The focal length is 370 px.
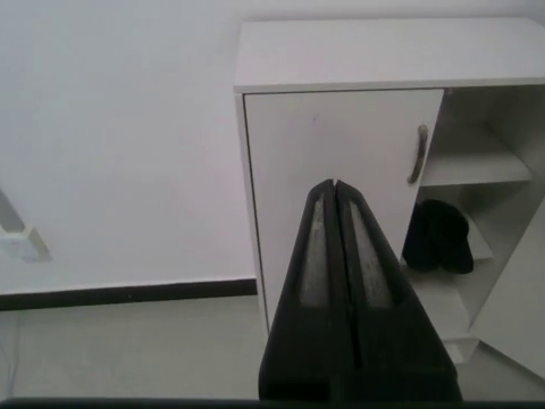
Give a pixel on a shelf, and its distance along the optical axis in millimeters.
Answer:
(476, 170), 565 millimeters

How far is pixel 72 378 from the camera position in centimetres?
88.4

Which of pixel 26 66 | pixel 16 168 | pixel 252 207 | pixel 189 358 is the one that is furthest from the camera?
pixel 189 358

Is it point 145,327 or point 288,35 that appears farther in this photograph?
point 145,327

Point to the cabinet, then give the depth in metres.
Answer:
[397,51], 0.448 metres

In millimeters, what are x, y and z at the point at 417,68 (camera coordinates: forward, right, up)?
(403, 162, 152)

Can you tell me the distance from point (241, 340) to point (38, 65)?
694 mm

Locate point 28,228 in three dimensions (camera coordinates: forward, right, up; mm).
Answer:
(830, -515, -52)

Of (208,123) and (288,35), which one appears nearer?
(288,35)

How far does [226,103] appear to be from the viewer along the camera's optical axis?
2.142ft

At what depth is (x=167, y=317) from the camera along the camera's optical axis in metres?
0.97

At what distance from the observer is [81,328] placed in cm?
96.5

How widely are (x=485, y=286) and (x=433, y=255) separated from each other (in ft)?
0.47

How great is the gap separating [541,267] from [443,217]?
7.74 inches

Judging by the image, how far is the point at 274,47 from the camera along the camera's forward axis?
46.3cm

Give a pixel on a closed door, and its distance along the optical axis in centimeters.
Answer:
(328, 148), 42.6 centimeters

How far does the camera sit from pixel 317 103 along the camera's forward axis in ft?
1.28

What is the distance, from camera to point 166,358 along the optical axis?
2.954ft

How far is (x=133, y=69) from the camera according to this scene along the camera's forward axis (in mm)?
617

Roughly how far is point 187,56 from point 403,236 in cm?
43.9
